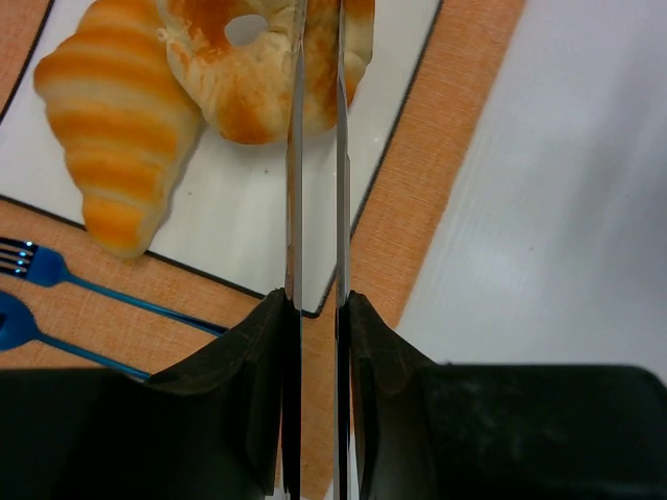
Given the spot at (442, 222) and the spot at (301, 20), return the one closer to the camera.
the spot at (301, 20)
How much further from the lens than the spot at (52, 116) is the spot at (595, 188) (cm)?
7.0 cm
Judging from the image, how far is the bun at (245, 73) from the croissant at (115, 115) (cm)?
7.3 cm
